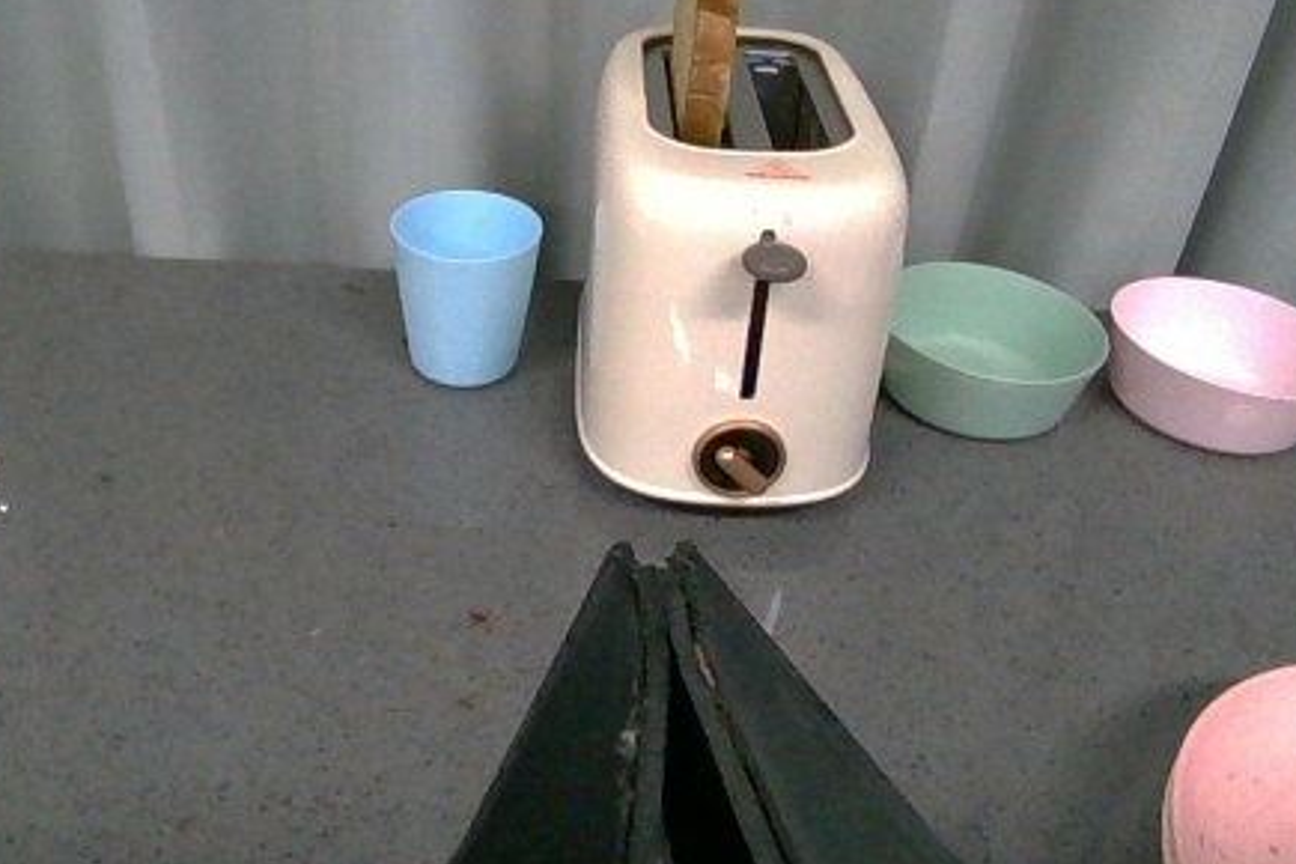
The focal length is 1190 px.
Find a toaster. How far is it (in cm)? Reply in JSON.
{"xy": [746, 260], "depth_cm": 44.6}
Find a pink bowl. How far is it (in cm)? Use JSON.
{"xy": [1190, 385], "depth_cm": 60.2}
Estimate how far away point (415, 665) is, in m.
0.469
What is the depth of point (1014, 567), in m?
0.531
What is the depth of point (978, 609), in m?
0.508
